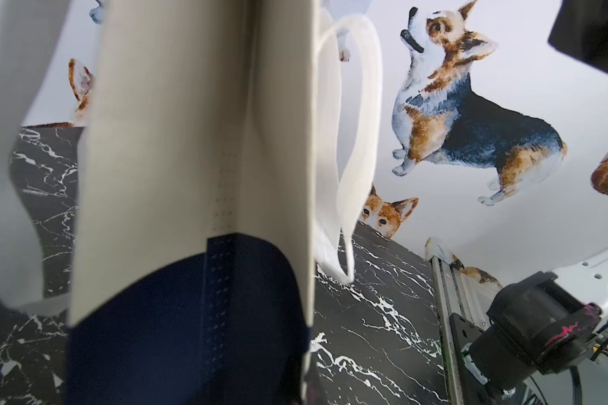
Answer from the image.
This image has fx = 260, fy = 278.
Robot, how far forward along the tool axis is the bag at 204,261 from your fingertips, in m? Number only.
0.014
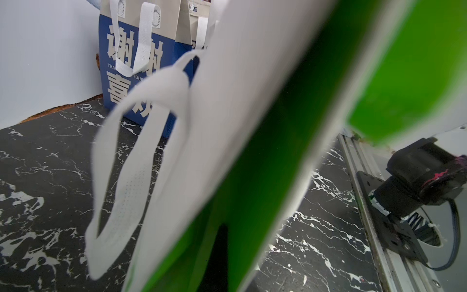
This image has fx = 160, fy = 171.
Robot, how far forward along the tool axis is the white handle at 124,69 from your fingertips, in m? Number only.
0.290
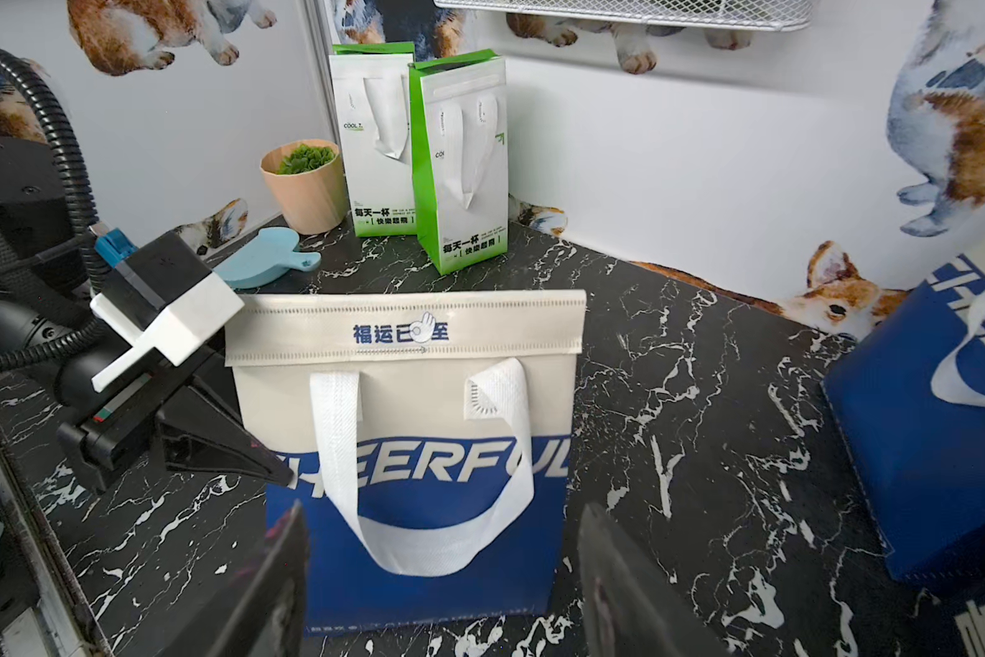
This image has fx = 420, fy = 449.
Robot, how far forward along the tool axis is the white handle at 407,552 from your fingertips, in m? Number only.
0.106
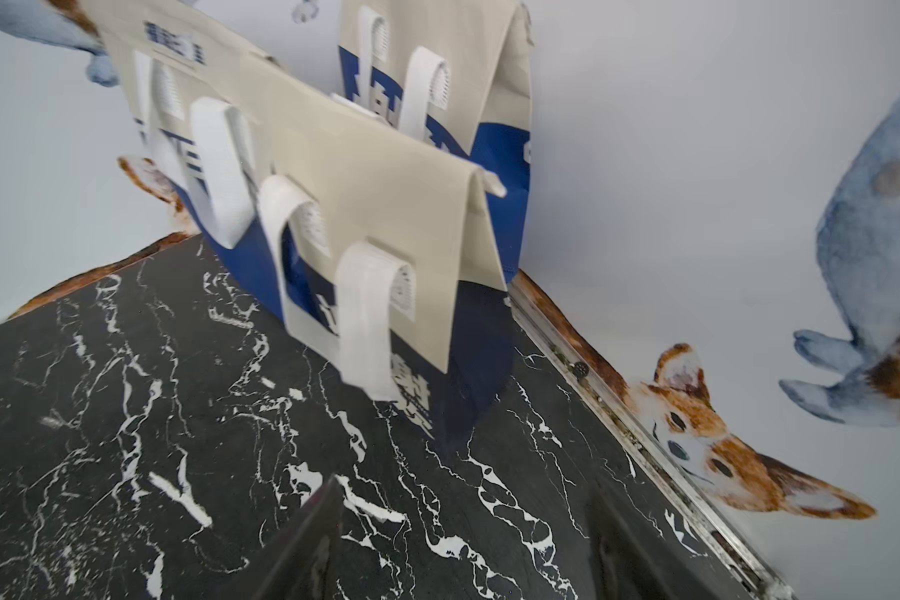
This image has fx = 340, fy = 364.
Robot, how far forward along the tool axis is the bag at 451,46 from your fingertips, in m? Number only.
0.205
